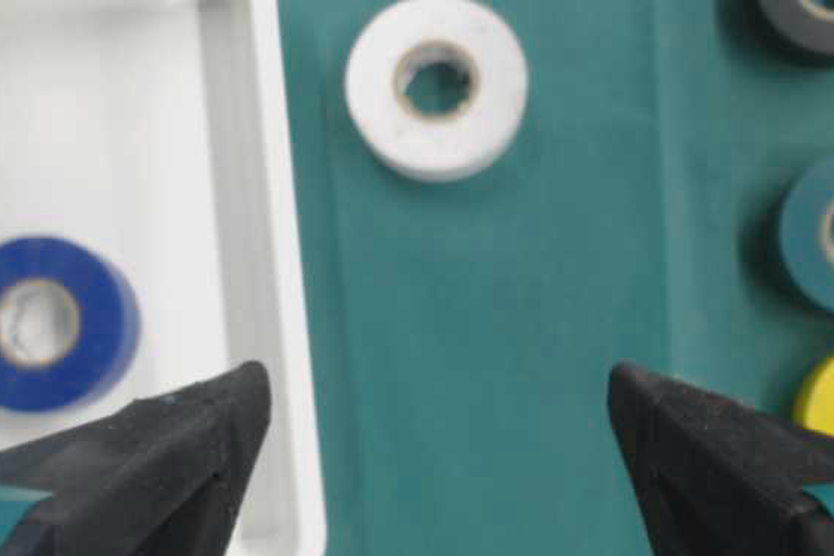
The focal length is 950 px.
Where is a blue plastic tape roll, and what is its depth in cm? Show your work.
Location: (52, 312)
Edges: (54, 239), (54, 407)
Size in the image = 407 − 239 = 168 px
Actual size ≈ 7.0 cm
Depth = focal length × actual size ÷ size in the image = 950 × 7.0 ÷ 168 = 39.6 cm
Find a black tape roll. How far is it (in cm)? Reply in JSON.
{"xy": [824, 29], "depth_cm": 39.8}
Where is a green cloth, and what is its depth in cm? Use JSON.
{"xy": [477, 304], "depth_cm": 41.2}
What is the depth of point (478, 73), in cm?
40.2
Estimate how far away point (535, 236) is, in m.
0.413
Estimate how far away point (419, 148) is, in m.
0.401
